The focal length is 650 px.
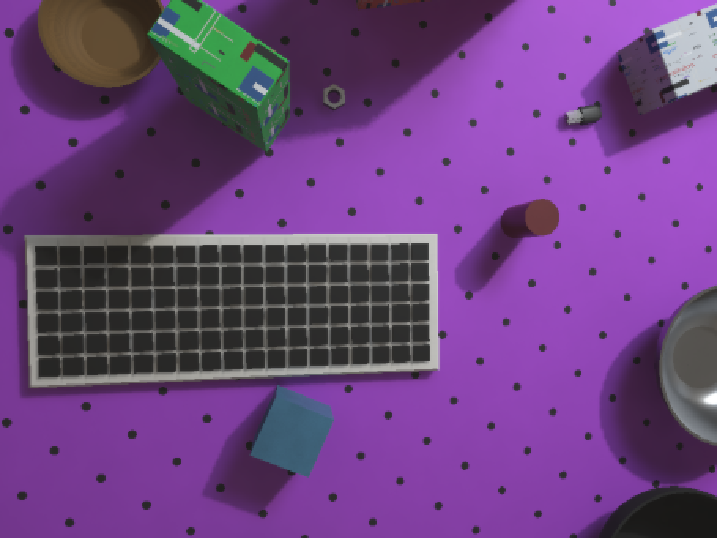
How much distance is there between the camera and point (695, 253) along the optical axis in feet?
2.123

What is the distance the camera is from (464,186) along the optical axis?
2.040ft

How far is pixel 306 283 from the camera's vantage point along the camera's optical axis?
1.946 feet

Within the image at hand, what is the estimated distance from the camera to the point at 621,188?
638mm

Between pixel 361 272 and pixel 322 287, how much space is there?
0.127ft

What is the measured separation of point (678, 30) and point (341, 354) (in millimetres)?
427

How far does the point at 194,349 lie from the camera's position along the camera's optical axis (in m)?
0.581

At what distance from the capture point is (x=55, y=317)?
1.868 ft

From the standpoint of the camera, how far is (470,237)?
62.3 centimetres

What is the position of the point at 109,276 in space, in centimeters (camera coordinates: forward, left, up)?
(57.3, 21.3, -0.7)

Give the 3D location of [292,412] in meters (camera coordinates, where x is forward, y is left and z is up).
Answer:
(0.553, 0.056, -0.122)

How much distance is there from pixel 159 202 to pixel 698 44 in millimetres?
511

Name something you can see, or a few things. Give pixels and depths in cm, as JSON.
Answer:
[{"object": "keyboard", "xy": [229, 306], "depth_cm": 58.7}]

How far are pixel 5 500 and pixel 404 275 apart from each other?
400 mm

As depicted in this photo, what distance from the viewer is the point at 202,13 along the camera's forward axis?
432 millimetres
